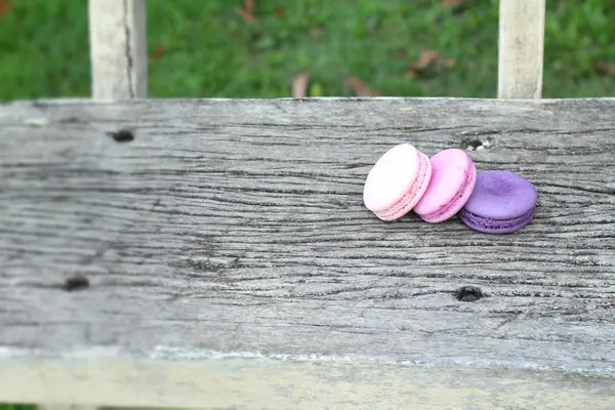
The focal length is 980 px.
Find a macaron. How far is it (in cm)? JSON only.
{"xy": [397, 181], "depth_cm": 54.0}
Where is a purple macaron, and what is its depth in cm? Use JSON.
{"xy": [499, 203], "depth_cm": 53.2}
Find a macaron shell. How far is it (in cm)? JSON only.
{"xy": [447, 186], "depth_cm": 54.0}
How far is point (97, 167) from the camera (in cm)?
59.9
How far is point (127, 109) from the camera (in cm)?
60.8
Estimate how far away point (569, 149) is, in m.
0.56
